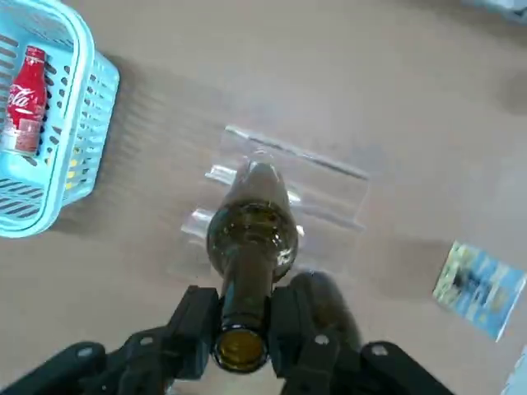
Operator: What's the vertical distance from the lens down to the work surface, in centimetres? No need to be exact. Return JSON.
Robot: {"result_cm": 61}
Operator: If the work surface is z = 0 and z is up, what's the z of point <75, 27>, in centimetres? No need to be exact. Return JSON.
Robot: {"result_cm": 18}
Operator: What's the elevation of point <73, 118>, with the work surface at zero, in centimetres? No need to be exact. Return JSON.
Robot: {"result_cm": 18}
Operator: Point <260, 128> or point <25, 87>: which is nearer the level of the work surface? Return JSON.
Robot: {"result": "point <260, 128>"}
